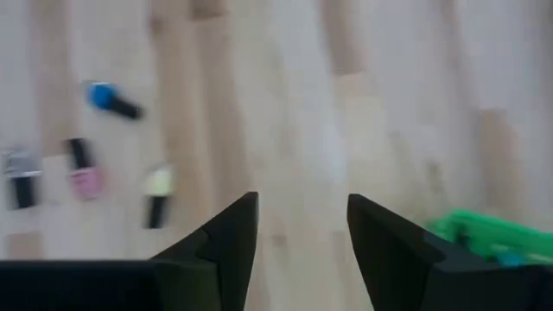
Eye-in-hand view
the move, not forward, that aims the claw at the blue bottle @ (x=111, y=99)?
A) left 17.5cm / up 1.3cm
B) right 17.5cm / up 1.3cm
A
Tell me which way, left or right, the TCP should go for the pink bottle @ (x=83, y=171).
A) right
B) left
B
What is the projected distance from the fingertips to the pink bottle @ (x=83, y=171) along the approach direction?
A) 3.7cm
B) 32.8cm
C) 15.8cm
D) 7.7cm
C
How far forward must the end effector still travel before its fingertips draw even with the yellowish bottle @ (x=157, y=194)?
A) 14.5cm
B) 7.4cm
A
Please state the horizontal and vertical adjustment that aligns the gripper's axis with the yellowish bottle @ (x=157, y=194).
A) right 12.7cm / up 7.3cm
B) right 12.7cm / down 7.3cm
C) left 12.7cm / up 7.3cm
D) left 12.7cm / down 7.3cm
D
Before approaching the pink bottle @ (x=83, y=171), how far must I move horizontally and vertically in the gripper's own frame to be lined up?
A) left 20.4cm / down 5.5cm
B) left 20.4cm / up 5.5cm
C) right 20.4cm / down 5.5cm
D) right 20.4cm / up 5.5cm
A
